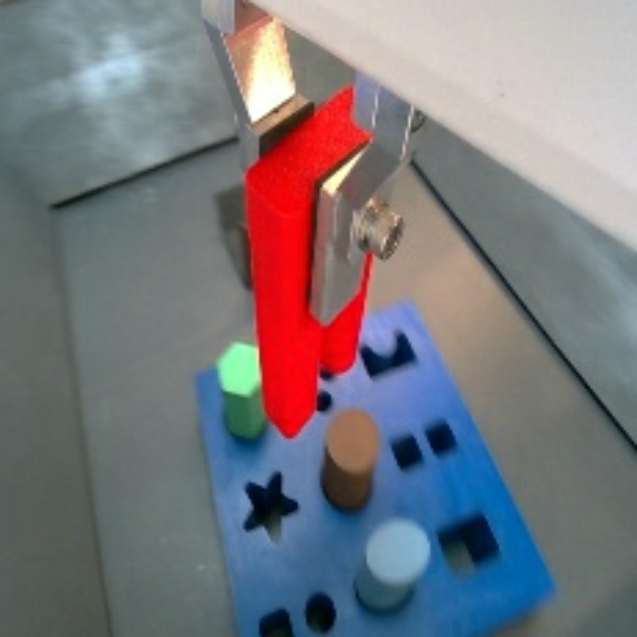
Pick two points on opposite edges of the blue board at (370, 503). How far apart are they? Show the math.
Real size ≈ 22.6 cm
Opposite edges: (227, 553), (493, 461)
Apparent size = √((493 - 227)² + (553 - 461)²) = 281 px
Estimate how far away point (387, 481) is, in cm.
35.6
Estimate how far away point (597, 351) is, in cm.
44.2
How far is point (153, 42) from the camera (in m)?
0.61
